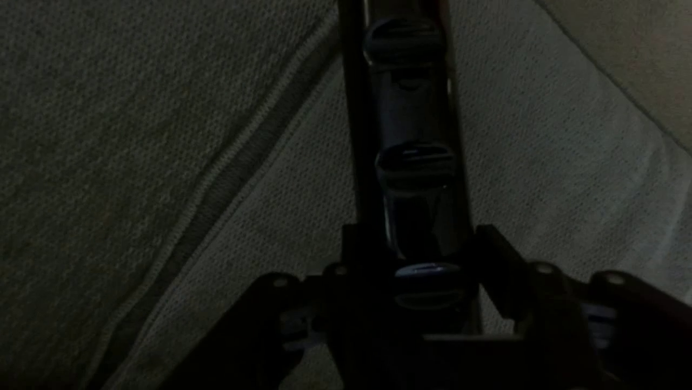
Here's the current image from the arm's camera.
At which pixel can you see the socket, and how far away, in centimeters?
There isn't a socket in this view.
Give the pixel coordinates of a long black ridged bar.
(416, 124)
